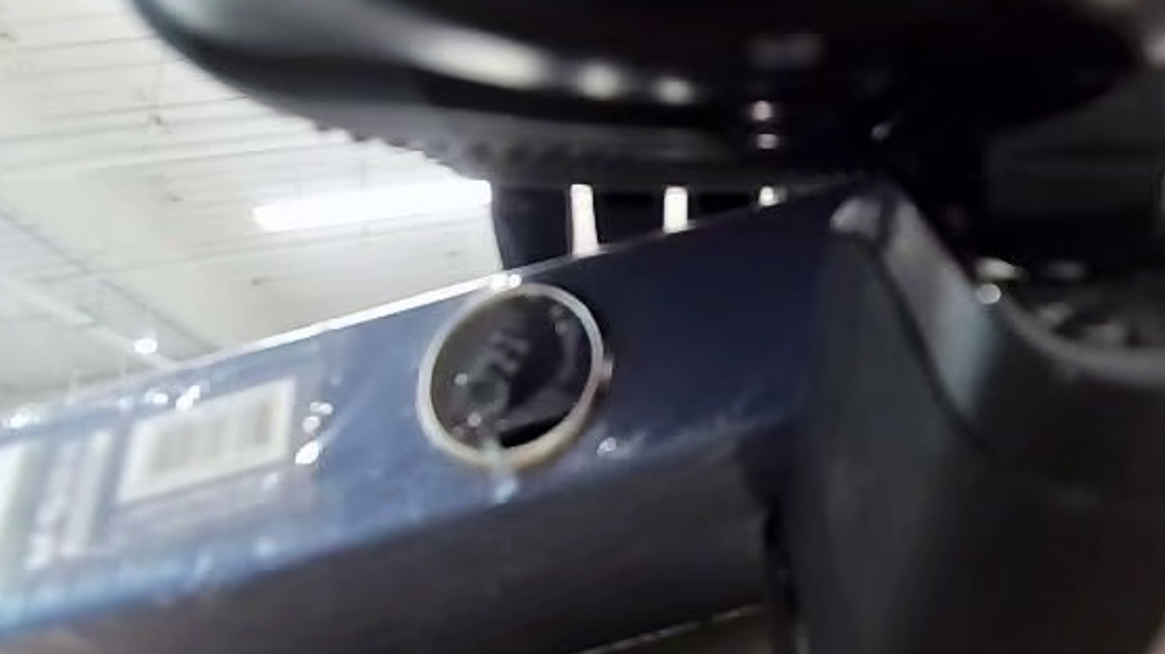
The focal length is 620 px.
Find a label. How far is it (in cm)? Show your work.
Pixel: (223, 437)
Opposite edges: (125, 465), (290, 418)
Size in pixels = √((290 − 125)² + (465 − 418)²) = 172 px
Real size ≈ 2.0 cm
Distance = focal length × real size / size in pixels = 620 × 2.0 / 172 = 7.2 cm
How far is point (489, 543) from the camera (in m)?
0.075
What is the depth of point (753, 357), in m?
0.071
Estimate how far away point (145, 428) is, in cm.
7.7
